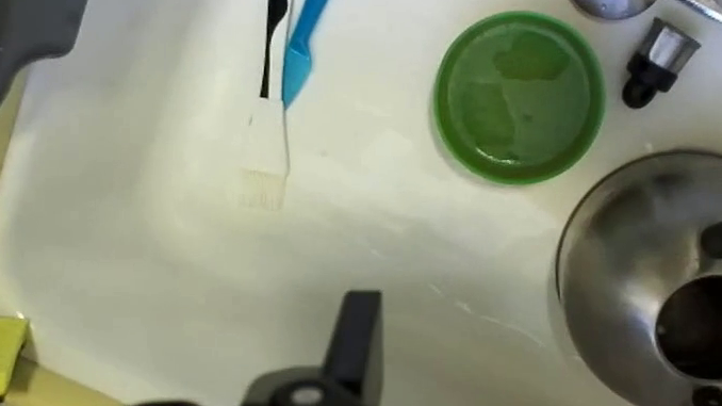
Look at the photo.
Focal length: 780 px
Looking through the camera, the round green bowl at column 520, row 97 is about five hundred eighty-eight millimetres away.
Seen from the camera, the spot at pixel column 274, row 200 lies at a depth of six hundred fifty-nine millimetres.
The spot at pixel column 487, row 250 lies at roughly six hundred twenty-six millimetres from the camera.
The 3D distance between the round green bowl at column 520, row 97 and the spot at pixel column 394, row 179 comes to one hundred twenty millimetres.
